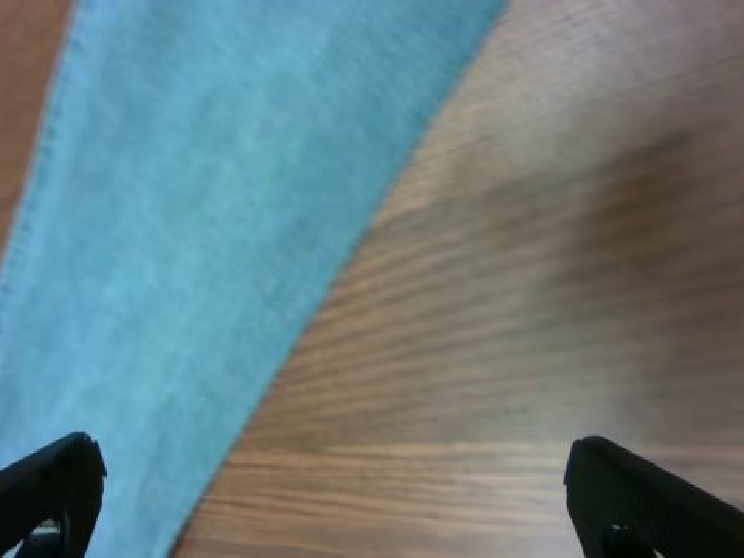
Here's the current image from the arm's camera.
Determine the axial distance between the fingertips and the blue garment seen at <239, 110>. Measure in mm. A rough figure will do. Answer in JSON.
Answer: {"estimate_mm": 196}
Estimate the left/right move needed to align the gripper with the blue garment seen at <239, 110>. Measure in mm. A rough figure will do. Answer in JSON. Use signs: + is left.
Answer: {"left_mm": 49}
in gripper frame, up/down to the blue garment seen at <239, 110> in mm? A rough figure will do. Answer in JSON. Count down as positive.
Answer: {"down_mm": -42}
